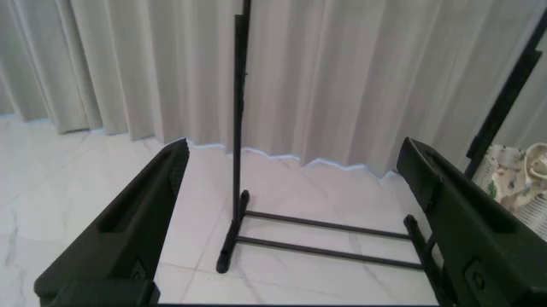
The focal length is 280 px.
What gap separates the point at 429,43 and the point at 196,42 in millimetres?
1059

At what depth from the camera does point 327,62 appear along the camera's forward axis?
1.302 m

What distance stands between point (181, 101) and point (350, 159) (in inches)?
38.61

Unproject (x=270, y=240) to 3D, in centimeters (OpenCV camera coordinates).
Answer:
(-1.0, 31.8, 101.6)

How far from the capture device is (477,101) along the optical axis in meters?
1.274

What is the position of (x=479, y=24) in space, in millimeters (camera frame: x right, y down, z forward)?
(839, -531, 1116)

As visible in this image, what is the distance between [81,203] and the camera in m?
1.114

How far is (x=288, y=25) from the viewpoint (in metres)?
1.244

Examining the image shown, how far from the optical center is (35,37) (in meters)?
1.354

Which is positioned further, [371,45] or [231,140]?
[231,140]

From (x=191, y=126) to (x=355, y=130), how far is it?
2.954 ft

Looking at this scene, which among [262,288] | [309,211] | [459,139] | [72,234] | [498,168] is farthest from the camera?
[459,139]

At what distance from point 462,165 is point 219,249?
1273mm

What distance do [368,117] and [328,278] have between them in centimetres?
83.2

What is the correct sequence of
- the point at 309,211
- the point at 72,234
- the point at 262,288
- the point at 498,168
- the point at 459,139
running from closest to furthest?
the point at 498,168
the point at 262,288
the point at 72,234
the point at 309,211
the point at 459,139

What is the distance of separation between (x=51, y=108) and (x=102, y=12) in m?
0.619

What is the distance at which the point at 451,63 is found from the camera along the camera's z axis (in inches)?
47.38

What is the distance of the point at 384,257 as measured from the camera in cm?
101.7

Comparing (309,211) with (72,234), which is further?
(309,211)

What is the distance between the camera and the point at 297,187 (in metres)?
1.351

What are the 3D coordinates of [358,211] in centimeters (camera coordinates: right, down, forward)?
(38.2, 25.5, 124.1)

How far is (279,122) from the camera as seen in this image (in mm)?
1478

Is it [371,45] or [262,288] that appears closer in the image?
[262,288]
